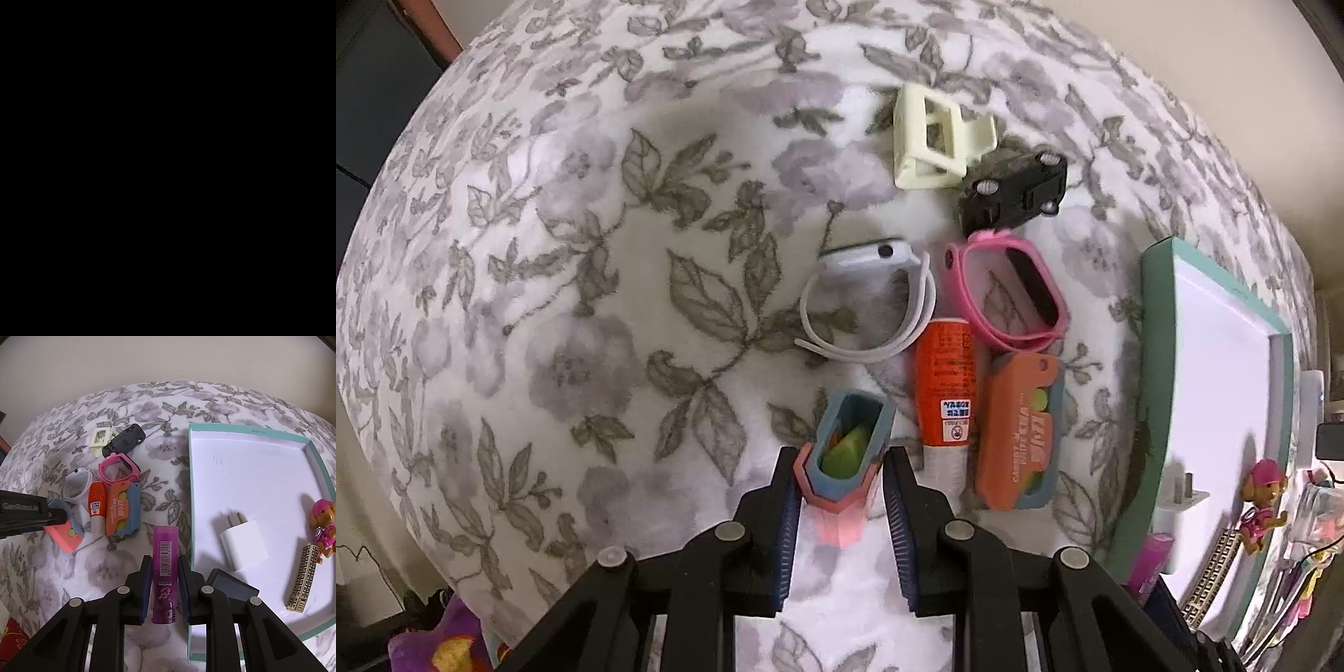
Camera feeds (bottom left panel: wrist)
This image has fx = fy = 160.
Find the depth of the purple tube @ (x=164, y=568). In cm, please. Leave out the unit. 10.6
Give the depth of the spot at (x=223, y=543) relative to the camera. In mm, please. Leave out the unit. 150
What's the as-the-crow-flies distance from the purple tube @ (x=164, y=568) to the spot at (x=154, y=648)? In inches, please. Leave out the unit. 4.4
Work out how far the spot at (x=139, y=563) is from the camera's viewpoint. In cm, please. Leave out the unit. 16.5
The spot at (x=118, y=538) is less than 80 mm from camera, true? nope
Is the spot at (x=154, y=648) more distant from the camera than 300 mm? nope
